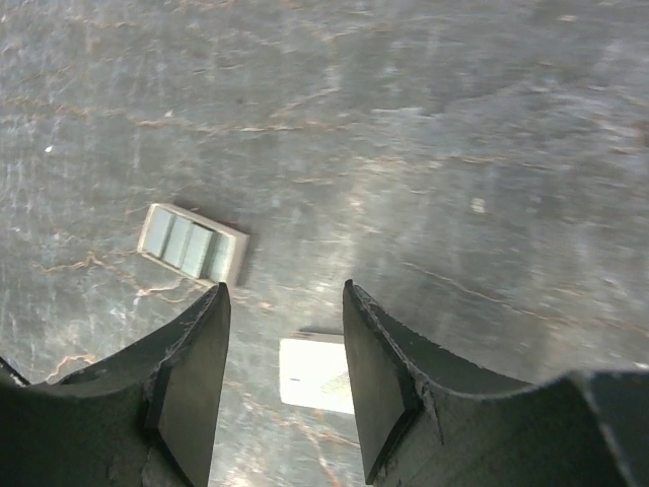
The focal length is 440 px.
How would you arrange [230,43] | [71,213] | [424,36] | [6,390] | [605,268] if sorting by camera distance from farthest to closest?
[71,213]
[230,43]
[424,36]
[605,268]
[6,390]

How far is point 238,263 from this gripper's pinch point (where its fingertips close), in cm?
7.9

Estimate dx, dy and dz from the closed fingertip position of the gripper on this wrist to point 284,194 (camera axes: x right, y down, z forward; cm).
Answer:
(-0.6, -4.1, 6.4)

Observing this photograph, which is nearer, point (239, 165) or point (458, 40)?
point (458, 40)

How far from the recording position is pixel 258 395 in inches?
8.74

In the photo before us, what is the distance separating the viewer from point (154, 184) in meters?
0.244

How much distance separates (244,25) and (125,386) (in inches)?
8.01

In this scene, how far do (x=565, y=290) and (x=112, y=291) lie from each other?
237mm

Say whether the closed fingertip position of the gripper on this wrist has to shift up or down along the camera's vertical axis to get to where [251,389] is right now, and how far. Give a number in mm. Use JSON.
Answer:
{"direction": "down", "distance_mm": 58}

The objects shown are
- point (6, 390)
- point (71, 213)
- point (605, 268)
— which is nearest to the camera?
point (6, 390)

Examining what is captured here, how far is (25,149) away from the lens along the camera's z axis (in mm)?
287

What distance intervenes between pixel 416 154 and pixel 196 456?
0.469 ft

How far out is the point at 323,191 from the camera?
0.205 meters

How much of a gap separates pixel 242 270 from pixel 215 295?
0.095 metres

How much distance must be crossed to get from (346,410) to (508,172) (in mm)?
117

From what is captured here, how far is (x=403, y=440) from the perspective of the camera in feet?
0.245

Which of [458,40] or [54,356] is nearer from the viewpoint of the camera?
[458,40]

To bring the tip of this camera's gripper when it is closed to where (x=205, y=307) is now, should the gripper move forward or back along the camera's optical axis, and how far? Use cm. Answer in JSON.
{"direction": "back", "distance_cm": 3.2}

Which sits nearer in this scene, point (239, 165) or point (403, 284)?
point (403, 284)

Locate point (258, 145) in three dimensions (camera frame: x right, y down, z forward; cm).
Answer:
(-3.4, -4.9, 21.8)

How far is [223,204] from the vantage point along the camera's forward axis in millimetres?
226

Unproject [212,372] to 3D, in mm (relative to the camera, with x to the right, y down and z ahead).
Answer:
(-30, 35, 116)

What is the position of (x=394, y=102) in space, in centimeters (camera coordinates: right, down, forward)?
(3.0, -6.1, 19.2)

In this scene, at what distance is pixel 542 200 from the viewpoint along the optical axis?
17.2 cm

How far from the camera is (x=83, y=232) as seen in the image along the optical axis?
10.51 inches

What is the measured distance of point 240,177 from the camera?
222 millimetres
